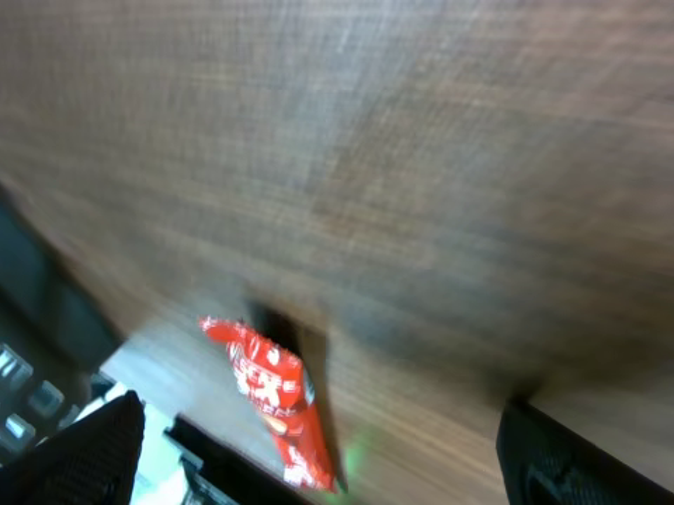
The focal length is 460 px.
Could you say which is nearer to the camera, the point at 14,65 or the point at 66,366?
the point at 14,65

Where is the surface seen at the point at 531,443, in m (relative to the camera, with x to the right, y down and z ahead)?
(0.034, 0.034, 0.082)

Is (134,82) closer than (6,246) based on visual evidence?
Yes

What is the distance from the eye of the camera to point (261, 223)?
103 mm

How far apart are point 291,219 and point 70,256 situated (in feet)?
0.562

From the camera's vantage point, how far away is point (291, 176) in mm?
86

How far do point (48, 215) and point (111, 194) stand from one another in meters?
0.075

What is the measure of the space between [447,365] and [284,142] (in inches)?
2.31

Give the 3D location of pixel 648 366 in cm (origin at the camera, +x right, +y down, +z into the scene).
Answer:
(4.7, 1.7, 7.0)

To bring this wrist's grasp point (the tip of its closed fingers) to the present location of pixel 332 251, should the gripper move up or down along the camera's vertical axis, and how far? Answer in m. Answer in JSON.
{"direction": "up", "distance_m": 0.035}

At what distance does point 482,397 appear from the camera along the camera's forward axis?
0.101 meters

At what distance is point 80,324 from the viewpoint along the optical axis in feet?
0.897

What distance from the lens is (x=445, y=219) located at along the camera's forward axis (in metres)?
0.073

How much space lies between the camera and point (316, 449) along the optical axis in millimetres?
179

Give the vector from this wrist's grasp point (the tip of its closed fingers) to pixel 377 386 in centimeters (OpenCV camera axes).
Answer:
(1.4, 0.2, 3.1)

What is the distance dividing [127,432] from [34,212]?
16.1 centimetres

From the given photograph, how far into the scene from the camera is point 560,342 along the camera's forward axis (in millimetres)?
77

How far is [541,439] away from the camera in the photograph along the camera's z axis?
78 millimetres

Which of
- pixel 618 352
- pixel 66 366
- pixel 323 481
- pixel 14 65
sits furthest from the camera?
pixel 66 366

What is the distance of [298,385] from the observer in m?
0.132

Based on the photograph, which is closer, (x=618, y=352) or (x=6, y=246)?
(x=618, y=352)

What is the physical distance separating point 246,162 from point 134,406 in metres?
0.053

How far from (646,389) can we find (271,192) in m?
0.074

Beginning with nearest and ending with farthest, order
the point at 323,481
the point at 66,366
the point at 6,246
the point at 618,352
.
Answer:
the point at 618,352 < the point at 323,481 < the point at 6,246 < the point at 66,366

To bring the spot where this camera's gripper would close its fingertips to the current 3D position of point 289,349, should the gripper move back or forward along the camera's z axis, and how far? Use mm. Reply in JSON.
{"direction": "forward", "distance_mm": 48}

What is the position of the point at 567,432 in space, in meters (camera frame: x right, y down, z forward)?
(0.038, 0.030, 0.076)

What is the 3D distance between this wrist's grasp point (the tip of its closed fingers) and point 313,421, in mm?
70
